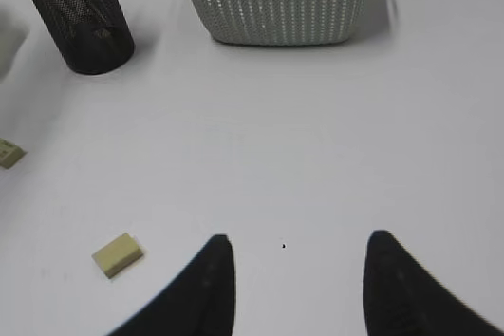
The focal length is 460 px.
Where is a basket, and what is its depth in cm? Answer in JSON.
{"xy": [274, 2], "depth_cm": 45.5}
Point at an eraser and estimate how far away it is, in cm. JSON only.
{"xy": [118, 254], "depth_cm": 34.7}
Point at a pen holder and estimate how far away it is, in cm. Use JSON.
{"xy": [81, 19], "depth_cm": 44.3}
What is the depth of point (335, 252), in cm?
35.2
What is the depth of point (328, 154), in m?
0.41
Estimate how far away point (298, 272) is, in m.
0.34
